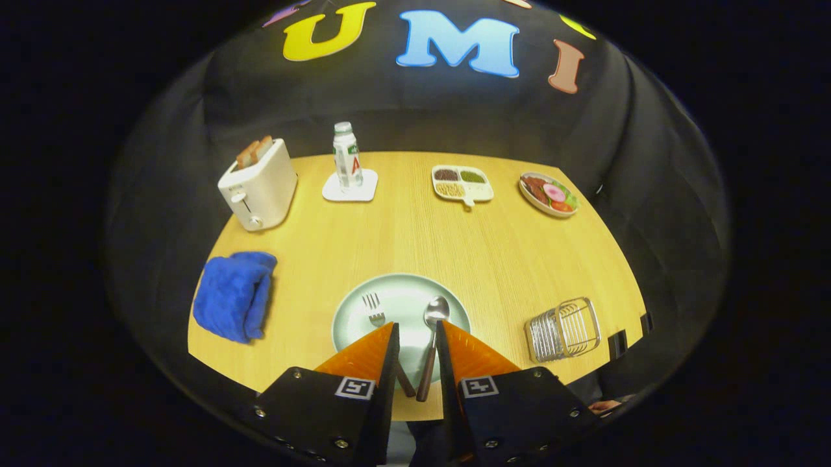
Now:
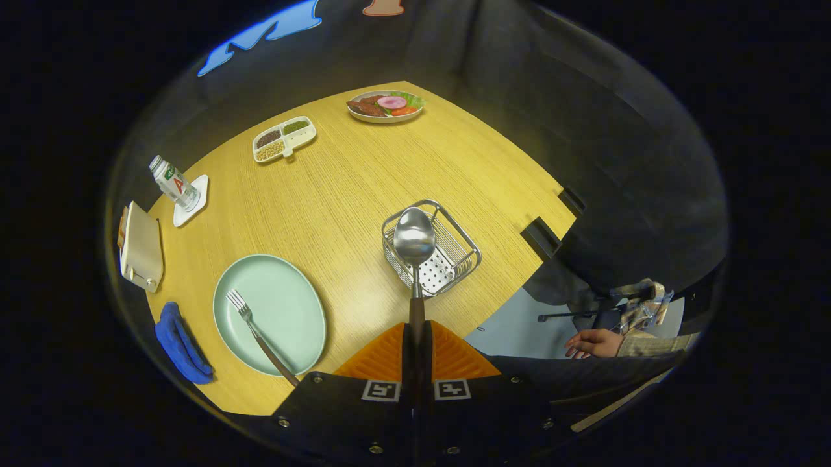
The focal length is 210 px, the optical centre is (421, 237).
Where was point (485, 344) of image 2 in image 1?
hidden
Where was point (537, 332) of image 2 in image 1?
hidden
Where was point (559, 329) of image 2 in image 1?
hidden
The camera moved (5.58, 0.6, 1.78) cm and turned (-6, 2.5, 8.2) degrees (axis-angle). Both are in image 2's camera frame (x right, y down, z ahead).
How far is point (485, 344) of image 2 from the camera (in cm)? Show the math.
In image 1: hidden, so can't triangulate
Depth by eye ≈ 97.0 cm
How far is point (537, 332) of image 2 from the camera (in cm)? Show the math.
In image 1: hidden, so can't triangulate
Depth by eye ≈ 103.2 cm
